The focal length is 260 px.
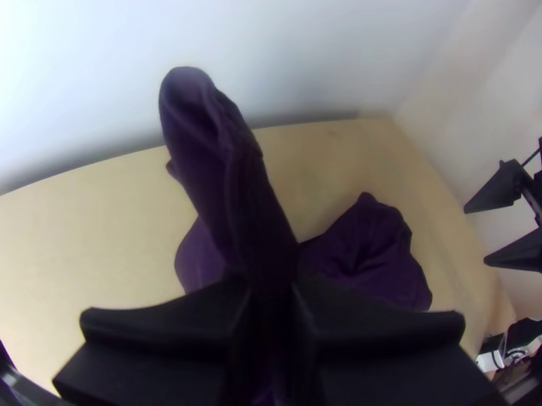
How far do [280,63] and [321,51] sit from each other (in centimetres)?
11.2

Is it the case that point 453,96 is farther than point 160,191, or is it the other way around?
point 453,96

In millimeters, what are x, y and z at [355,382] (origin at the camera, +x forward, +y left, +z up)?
(33, -14, -29)

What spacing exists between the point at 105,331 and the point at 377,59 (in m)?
0.815

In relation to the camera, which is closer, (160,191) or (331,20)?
(160,191)

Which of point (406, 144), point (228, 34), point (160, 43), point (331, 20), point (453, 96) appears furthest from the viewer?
point (453, 96)

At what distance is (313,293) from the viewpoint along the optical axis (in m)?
0.069

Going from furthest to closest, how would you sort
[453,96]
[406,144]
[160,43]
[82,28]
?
[453,96] > [406,144] > [160,43] > [82,28]

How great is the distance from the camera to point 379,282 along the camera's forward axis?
323mm

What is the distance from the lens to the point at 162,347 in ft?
0.122

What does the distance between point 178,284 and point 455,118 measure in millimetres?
1196

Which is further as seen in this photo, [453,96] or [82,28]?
[453,96]

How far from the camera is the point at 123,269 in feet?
0.921

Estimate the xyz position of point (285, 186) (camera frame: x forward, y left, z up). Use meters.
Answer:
(0.435, -0.025, 0.027)

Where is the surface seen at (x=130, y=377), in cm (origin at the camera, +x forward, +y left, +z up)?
(3.2, 2.4, -2.9)

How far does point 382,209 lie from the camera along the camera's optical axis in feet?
1.209

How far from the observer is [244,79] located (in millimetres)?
482

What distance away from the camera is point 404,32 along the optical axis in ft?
1.864

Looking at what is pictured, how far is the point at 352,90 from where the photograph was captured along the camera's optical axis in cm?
70.4

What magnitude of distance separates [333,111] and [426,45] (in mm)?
457

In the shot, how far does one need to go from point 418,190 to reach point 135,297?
0.624 m

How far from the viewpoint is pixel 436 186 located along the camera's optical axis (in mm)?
610

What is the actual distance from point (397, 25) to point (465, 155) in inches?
28.58
